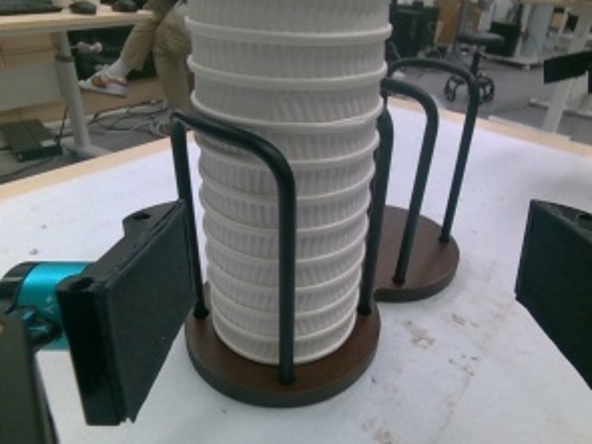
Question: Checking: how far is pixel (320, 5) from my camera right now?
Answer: 0.133 m

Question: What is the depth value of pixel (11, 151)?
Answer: 2.022 m

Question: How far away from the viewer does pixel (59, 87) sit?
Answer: 1.812 m

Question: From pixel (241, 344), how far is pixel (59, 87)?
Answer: 1.952 m

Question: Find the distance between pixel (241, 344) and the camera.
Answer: 0.210 m

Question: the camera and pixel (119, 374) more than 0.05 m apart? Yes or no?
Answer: yes

